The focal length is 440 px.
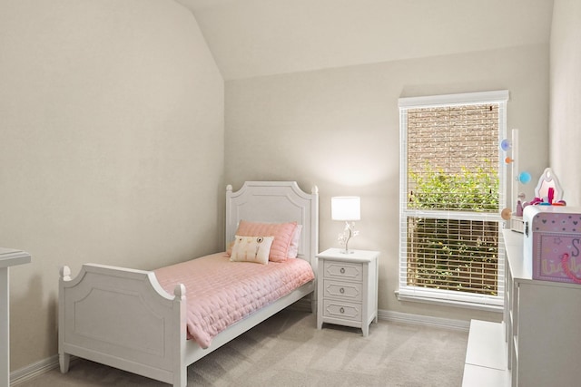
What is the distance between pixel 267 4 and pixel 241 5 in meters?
0.25

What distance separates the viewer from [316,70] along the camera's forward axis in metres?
4.33

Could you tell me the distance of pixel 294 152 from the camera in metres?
4.47

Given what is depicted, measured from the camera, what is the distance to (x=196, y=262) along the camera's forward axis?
3.95 m

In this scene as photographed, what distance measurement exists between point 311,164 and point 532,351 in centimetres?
318

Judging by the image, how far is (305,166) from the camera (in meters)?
4.42

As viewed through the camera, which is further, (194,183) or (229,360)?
(194,183)

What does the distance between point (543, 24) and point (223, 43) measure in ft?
9.32

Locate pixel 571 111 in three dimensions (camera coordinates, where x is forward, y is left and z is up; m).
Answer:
(2.27, -1.45, 0.42)

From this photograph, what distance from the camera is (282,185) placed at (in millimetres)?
4406

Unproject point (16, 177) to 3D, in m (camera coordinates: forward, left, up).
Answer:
(2.79, 1.74, 0.10)

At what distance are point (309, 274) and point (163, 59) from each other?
7.84 ft

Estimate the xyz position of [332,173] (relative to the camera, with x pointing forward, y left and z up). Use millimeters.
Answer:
(4289, -413, 195)

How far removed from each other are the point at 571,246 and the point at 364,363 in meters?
2.07

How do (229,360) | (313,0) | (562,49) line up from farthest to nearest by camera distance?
(313,0) > (229,360) > (562,49)

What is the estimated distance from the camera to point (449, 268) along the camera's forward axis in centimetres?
387

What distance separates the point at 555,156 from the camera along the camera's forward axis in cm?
302

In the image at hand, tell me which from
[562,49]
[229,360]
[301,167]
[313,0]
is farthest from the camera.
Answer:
[301,167]

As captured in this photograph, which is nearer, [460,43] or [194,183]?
[460,43]

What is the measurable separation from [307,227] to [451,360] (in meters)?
1.75

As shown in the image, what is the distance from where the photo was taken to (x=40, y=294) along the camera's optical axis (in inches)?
116

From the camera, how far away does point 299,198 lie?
4.34 meters

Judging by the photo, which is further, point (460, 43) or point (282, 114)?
point (282, 114)
